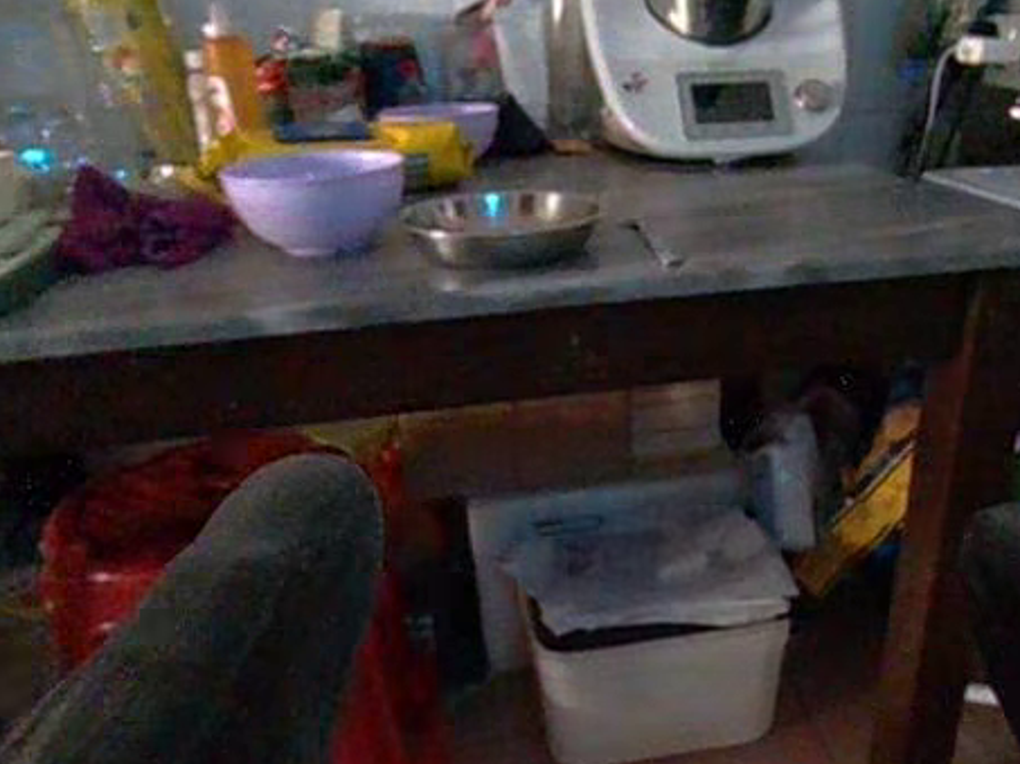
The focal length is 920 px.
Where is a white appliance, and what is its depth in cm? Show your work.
Position in the image: (685, 98)
Edges: (588, 42), (843, 42)
Apparent size = 843 - 588 = 255 px
Real size ≈ 27.5 cm
Distance = focal length * real size / apparent size = 920 * 27.5 / 255 = 99.2 cm
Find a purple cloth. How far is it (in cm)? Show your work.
Position in the image: (120, 228)
Edges: (69, 215), (204, 253)
Apparent size = sqrt((204 - 69)^2 + (253 - 215)^2) = 140 px
Real size ≈ 10.8 cm
Distance = focal length * real size / apparent size = 920 * 10.8 / 140 = 71.0 cm
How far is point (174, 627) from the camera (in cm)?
6.8
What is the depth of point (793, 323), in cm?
65.5
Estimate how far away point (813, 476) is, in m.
1.139
